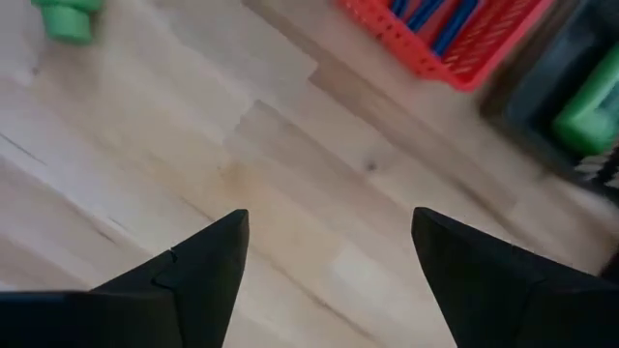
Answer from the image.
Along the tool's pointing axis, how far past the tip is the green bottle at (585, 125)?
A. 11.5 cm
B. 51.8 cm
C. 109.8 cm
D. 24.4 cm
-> A
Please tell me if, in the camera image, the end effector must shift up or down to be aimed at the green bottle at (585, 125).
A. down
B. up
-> B
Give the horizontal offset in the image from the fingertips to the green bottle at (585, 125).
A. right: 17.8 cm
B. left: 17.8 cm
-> A
